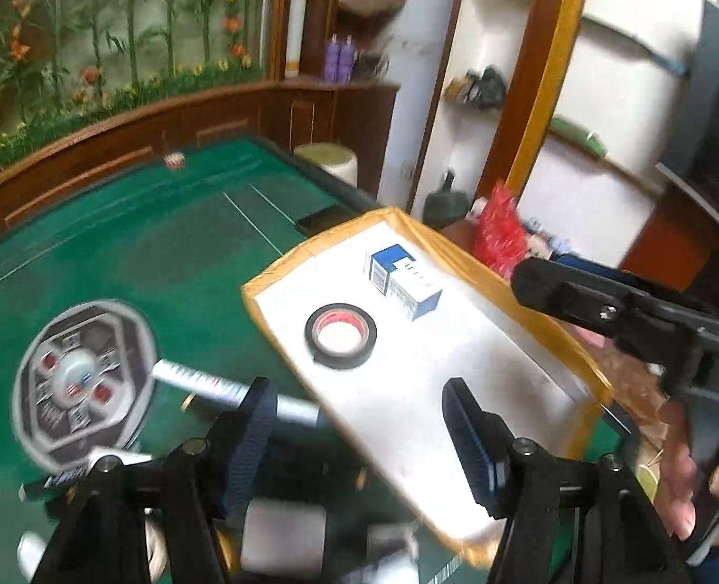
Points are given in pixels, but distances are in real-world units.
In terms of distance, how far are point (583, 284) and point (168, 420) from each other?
0.28 metres

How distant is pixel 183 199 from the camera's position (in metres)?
0.42

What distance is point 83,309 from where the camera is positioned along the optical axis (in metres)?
0.26

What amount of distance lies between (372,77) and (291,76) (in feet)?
1.29

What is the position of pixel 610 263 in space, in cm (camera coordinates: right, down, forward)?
(98.2, -11.4, 99.5)

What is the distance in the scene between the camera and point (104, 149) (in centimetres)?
80.6

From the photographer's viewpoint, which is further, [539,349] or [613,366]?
[613,366]

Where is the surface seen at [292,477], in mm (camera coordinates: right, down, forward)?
(-48, 132, 203)

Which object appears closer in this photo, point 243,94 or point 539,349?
point 539,349

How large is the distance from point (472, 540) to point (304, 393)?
17.4cm

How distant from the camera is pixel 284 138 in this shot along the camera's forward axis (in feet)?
4.41

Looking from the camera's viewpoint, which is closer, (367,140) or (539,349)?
(539,349)

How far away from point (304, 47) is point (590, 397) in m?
1.67

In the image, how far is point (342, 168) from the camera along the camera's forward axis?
1162mm

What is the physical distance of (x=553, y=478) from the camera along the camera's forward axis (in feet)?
0.19

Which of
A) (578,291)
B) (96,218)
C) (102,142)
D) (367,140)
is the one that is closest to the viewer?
(578,291)

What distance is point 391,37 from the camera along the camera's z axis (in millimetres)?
1265

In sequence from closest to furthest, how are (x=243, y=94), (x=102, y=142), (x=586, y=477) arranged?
(x=586, y=477)
(x=102, y=142)
(x=243, y=94)

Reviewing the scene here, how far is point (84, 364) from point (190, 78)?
1.22 m

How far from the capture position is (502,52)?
3.005ft

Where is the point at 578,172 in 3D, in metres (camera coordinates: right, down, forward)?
(0.811, -0.445, 0.952)

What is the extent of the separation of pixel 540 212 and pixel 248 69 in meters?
1.33

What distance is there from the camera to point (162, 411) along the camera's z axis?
0.22 meters
